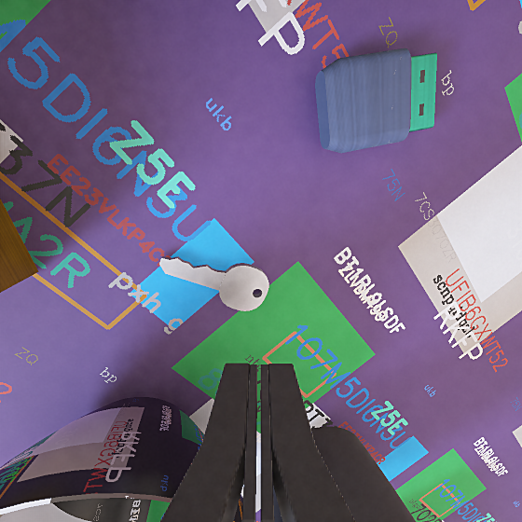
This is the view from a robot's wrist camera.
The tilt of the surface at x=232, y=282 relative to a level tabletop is 0°.
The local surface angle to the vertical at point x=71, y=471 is 11°.
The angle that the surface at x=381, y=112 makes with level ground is 0°.
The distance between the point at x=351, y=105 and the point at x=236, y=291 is 76 mm.
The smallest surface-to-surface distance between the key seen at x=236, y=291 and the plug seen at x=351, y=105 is 50 mm.
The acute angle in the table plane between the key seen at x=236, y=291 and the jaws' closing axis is 23°.
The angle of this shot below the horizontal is 69°.
